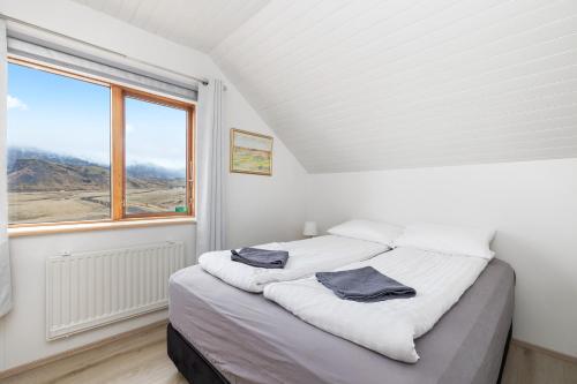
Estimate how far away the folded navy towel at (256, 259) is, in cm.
166.2
